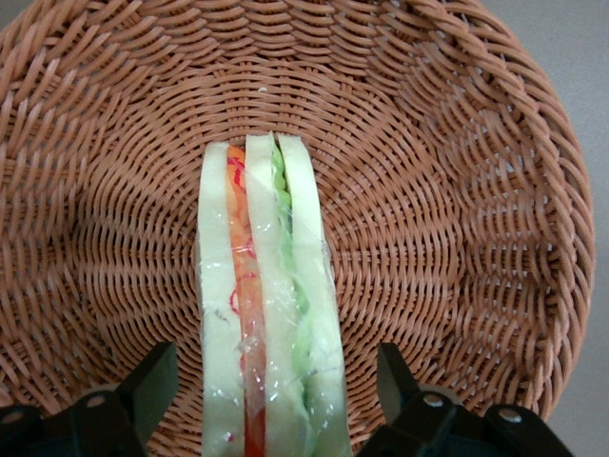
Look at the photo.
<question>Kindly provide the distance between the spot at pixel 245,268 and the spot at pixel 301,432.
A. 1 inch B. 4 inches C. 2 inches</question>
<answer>C</answer>
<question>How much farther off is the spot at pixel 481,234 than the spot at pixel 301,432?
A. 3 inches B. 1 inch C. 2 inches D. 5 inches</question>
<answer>A</answer>
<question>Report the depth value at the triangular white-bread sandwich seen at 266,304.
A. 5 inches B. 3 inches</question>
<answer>A</answer>
